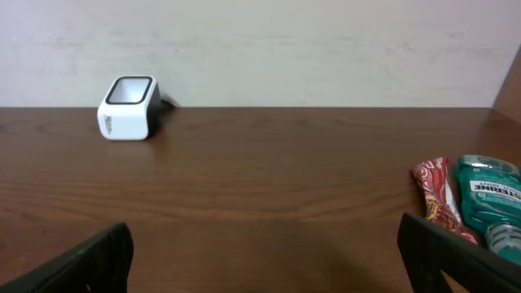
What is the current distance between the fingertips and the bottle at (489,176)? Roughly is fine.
384 mm
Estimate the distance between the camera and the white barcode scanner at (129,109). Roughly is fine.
457 mm
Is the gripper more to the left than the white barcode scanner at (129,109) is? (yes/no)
no
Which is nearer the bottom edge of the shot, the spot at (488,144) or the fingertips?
the fingertips
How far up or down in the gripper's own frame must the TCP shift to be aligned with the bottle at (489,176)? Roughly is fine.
105 mm down
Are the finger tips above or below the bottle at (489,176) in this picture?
below
